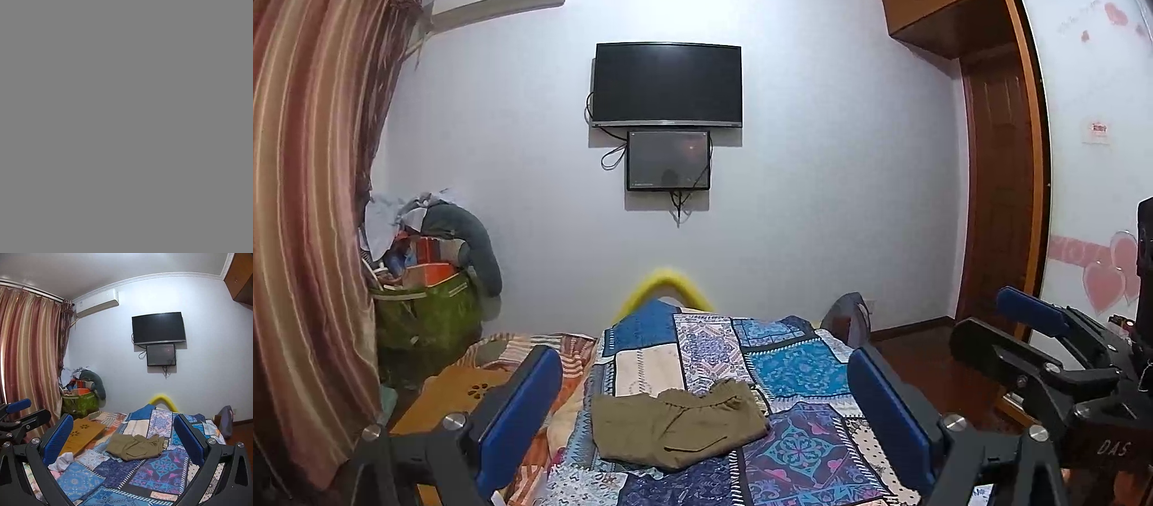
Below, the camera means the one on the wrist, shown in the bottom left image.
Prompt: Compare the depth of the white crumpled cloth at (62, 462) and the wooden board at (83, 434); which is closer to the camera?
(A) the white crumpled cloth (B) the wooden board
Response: A

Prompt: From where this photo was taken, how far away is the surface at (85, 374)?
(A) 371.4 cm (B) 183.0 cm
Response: B

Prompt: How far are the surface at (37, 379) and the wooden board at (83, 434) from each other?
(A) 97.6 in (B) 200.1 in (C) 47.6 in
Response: C

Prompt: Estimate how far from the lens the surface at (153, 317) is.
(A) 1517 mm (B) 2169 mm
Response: A

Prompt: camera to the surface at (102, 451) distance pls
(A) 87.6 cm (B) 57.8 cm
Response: B

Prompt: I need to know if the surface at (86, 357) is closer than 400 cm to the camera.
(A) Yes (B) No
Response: A

